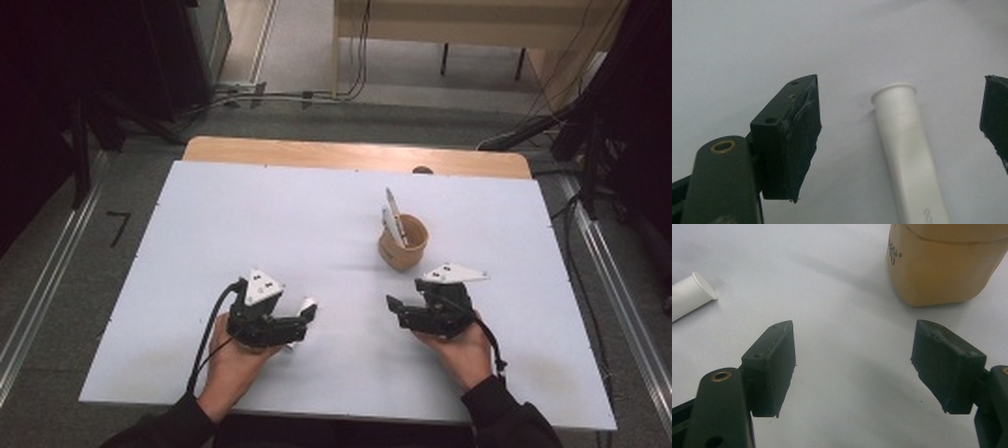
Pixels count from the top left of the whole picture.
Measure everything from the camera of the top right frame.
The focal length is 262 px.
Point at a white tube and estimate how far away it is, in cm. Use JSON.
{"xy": [908, 153], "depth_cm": 12.4}
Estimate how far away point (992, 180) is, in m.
0.144
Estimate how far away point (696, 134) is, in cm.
14.0
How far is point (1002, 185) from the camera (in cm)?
14.3
